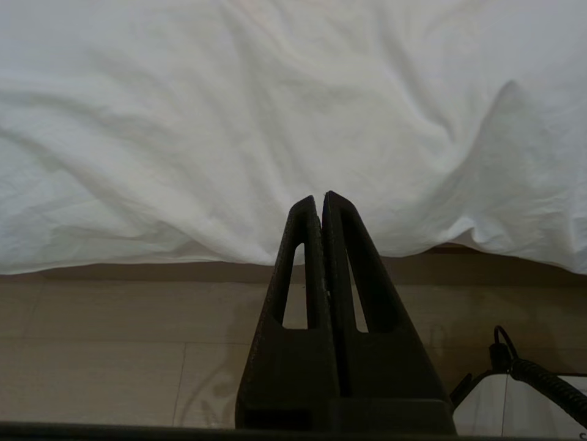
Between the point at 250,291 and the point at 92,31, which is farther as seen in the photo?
the point at 250,291

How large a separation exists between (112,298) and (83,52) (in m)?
0.612

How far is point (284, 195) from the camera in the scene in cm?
35.5

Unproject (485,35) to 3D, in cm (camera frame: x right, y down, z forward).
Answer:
(15.6, -15.0, 32.7)

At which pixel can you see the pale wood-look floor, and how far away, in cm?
(45, 342), 77.8 cm

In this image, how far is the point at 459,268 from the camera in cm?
85.5

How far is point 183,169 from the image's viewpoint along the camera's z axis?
13.99 inches

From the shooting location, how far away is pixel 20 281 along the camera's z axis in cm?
85.5

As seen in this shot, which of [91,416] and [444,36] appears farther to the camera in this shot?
[91,416]

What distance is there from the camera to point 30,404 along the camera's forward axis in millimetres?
716

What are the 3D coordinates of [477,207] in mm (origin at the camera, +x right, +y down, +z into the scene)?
(169, -11, 369)

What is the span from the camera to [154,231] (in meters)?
0.372

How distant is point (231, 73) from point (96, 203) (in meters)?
0.171

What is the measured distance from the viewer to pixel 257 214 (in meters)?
0.367

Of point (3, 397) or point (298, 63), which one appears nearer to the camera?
point (298, 63)

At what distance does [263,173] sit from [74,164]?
6.63 inches

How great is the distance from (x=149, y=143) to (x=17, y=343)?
2.237 ft

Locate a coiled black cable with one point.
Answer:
(560, 392)

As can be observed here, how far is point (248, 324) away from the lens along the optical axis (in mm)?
794
